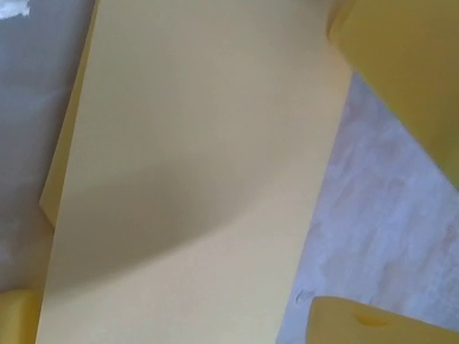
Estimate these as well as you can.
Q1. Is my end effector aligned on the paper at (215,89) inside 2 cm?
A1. no

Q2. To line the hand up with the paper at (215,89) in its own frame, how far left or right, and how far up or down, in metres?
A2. right by 0.009 and up by 0.035

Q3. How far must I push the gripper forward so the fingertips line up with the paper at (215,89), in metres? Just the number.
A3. 0.038

